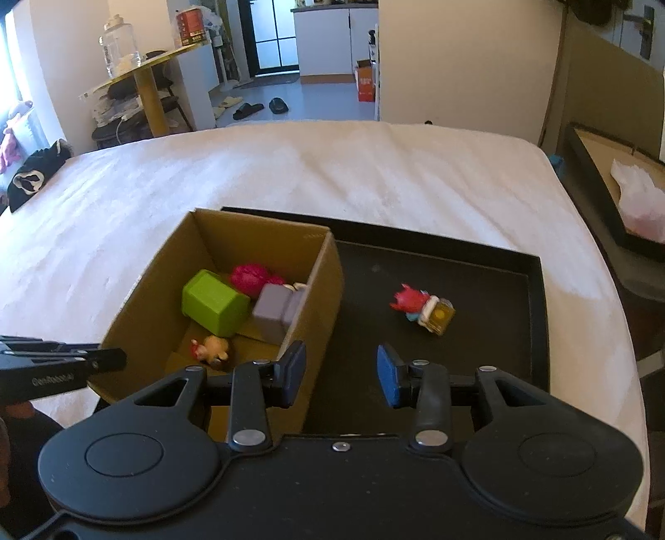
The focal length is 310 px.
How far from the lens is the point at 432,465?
0.158 feet

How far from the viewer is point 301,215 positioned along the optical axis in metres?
0.351

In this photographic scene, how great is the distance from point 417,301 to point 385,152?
0.339 m

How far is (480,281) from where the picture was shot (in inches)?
12.29

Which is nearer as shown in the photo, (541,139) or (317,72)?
(541,139)

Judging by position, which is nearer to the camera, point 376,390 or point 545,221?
point 376,390

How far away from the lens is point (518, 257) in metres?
0.299

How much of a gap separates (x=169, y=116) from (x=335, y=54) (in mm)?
1484

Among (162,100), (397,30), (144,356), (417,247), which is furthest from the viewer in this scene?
(162,100)

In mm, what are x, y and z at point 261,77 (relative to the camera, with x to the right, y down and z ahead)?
(-827, -2014, 2633)

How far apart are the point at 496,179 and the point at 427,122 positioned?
1.117 meters

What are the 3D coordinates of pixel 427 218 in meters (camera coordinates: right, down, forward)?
(0.113, -0.075, 0.397)

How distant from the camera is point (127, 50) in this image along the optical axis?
56.0 centimetres

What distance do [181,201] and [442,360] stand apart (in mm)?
460

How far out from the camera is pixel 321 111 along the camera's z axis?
5.958ft

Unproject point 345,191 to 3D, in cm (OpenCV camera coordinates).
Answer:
(0.5, -12.3, 44.5)

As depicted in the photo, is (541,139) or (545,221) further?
(541,139)

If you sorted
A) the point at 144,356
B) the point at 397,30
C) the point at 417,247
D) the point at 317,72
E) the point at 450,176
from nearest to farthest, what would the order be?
the point at 144,356
the point at 417,247
the point at 450,176
the point at 397,30
the point at 317,72

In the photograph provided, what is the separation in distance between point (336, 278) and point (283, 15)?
314.1cm

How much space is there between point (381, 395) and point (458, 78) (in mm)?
1463

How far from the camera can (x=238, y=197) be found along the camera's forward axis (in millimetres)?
452

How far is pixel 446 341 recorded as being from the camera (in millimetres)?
273

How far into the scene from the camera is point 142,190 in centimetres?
51.2
